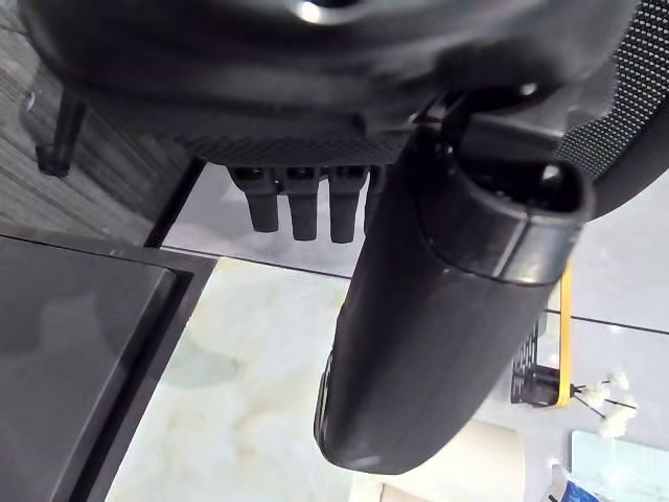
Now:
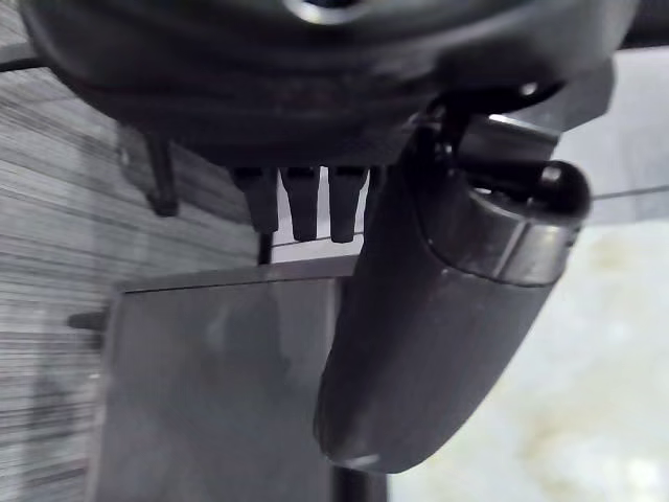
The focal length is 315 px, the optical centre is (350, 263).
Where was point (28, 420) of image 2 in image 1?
out of view
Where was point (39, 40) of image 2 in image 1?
on the gripper
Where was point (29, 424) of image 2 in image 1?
out of view
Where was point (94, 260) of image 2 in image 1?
out of view
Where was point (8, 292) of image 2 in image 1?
out of view
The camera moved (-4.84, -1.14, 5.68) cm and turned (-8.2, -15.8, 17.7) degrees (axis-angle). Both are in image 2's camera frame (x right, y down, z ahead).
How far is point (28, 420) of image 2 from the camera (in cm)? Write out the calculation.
Same point in image 1: out of view, so can't triangulate
Estimated depth ≈ 52.1 cm
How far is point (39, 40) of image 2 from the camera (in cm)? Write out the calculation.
Same point in image 1: it moves with the camera, so can't triangulate
Estimated depth ≈ 4.1 cm
